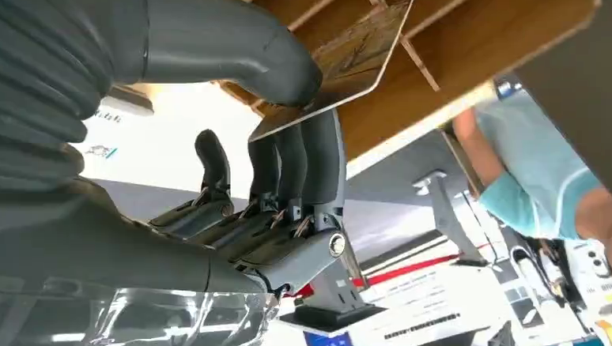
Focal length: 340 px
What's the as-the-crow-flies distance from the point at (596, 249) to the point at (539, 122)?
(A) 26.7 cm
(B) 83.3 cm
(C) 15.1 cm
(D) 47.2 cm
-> (B) 83.3 cm
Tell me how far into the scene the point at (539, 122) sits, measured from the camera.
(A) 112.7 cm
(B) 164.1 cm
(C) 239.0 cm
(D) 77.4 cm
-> (D) 77.4 cm
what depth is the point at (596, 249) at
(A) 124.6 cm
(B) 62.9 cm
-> (A) 124.6 cm
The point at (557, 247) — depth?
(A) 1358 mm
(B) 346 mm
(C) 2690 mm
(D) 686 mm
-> (A) 1358 mm
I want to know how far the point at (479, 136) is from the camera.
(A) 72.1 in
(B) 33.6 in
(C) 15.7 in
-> (B) 33.6 in
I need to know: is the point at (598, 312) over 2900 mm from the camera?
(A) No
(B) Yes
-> (A) No
